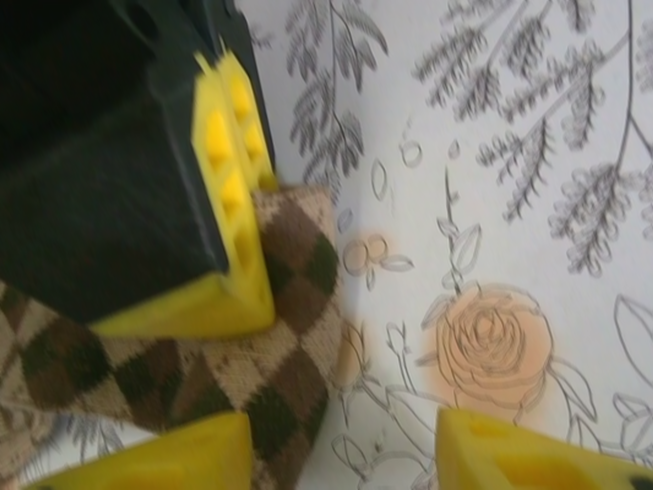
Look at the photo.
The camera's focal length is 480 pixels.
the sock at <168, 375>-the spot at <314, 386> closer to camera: spot at <314, 386>
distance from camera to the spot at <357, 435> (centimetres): 11.8
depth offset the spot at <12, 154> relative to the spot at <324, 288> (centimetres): -3.6
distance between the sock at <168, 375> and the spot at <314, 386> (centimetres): 5.2
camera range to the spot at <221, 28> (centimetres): 9.5
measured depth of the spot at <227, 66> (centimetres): 9.6
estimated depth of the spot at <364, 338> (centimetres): 12.4
